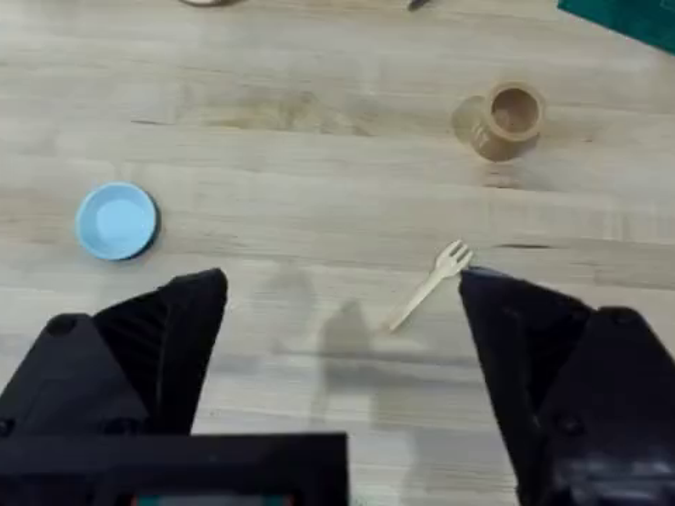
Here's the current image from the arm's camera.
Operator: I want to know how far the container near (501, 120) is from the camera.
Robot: From the lens, the container near (501, 120) is about 502 millimeters away.
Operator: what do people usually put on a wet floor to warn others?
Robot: a caution sign
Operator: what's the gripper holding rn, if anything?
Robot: nothing, it's empty
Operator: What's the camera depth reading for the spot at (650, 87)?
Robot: From the viewpoint of this photo, the spot at (650, 87) is 529 millimeters away.
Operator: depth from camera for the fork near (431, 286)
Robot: Seen from the camera, the fork near (431, 286) lies at a depth of 502 millimeters.
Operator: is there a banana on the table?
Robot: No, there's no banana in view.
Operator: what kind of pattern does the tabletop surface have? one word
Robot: woodgrain
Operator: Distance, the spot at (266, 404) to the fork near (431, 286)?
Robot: The actual distance between the spot at (266, 404) and the fork near (431, 286) is close to 195 millimeters.
